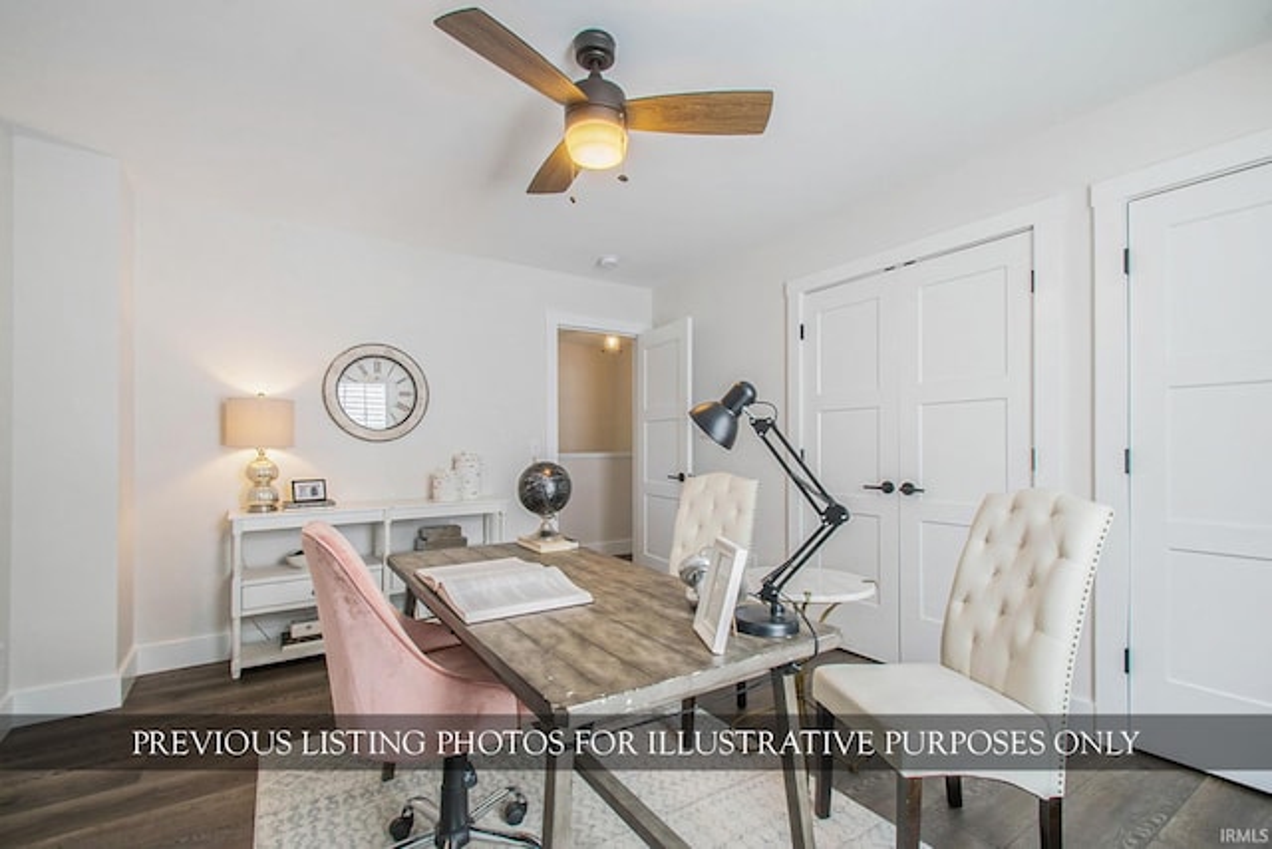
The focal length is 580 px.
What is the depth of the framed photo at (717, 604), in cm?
126.2
